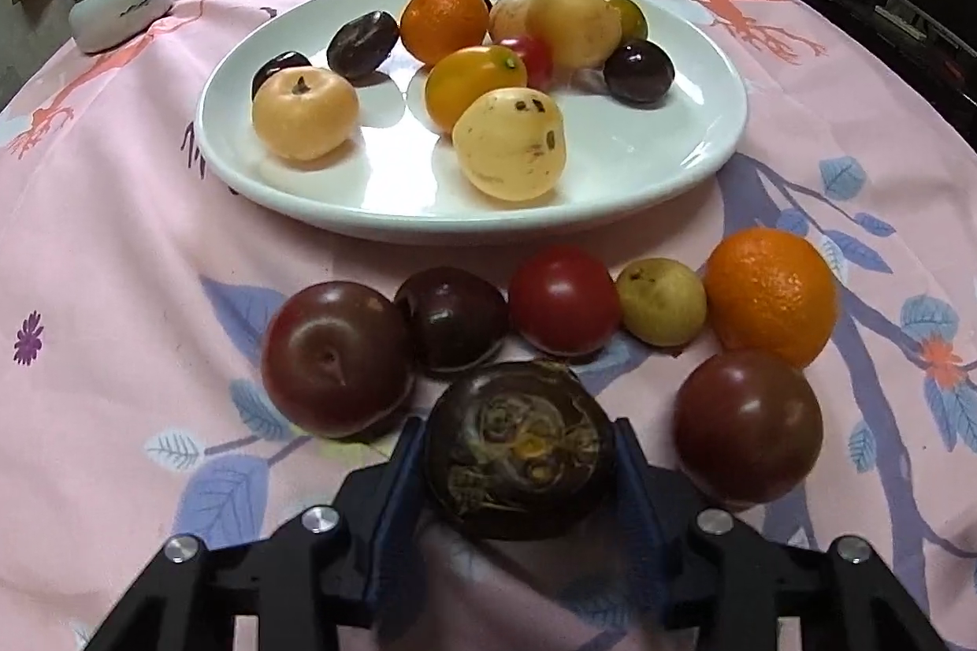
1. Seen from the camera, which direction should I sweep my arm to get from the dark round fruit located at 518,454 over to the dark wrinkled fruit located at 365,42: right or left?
left
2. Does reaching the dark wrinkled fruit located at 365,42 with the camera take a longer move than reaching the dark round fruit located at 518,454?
yes
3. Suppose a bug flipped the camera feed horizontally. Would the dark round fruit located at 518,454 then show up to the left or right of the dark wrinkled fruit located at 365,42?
left
